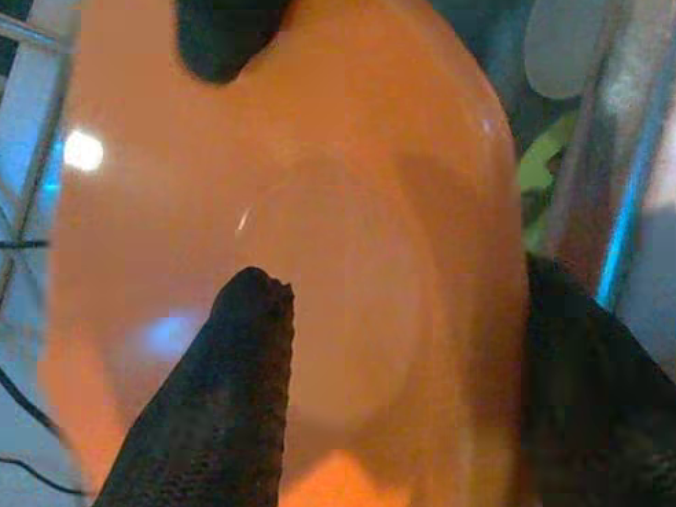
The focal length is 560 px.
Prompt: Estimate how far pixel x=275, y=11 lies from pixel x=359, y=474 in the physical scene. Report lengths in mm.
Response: 118

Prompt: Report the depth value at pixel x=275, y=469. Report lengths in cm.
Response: 7.2

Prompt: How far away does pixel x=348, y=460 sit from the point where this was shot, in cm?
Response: 15.5

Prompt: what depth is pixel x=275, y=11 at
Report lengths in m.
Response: 0.116

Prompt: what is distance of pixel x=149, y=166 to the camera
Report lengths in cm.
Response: 20.6

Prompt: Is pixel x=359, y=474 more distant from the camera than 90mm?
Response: yes

